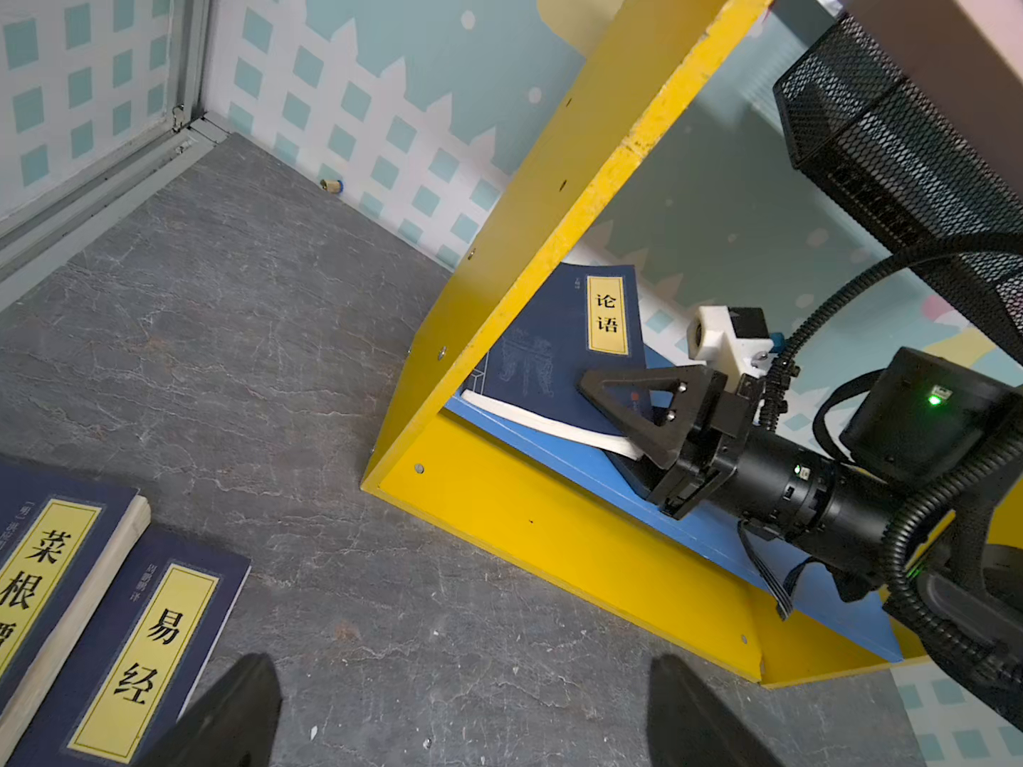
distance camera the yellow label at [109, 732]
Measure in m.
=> 0.246
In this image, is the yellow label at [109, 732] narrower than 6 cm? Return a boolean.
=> true
